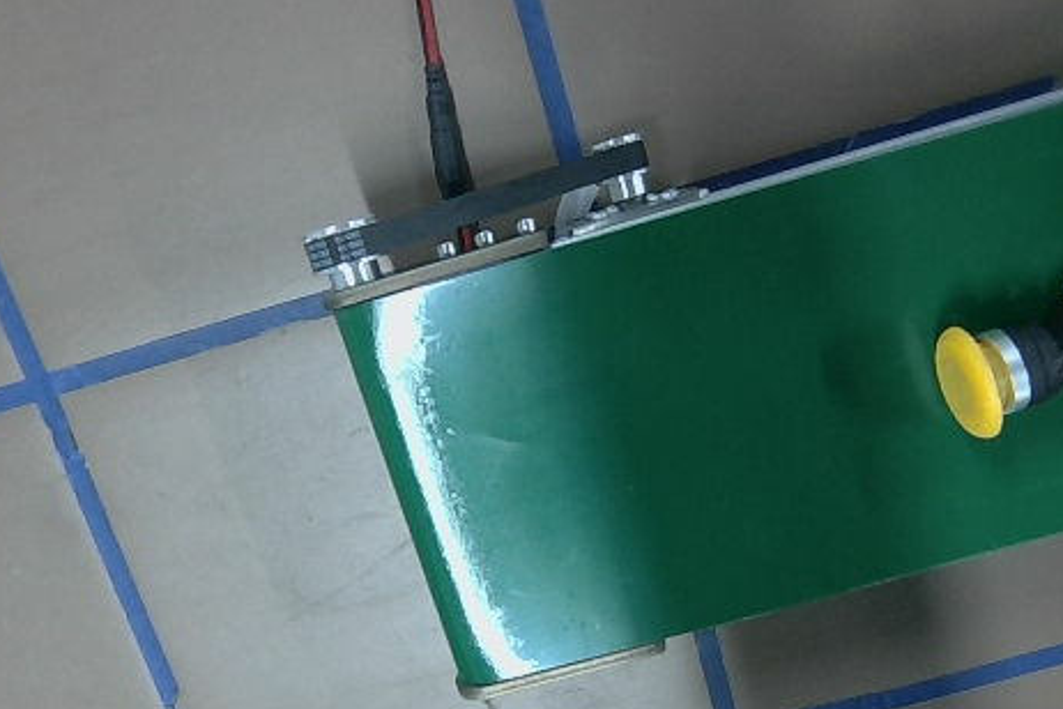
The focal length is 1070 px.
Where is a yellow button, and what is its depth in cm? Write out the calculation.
Pixel: (965, 374)
Endpoints: (947, 329), (989, 439)
Span in the image = sqrt((989 - 947)**2 + (439 - 329)**2) = 118 px
True span ~ 3.9 cm
Distance from the camera = focal length * true span / span in the image = 1070 * 3.9 / 118 = 35.4 cm
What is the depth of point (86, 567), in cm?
46.7
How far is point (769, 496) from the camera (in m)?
0.381
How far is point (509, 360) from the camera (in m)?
0.369
